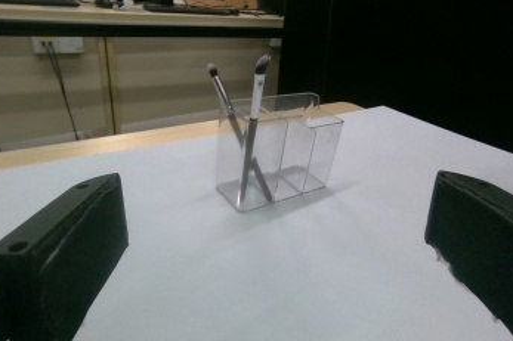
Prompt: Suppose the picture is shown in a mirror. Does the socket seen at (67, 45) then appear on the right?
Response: Yes.

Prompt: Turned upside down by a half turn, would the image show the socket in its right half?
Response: Yes.

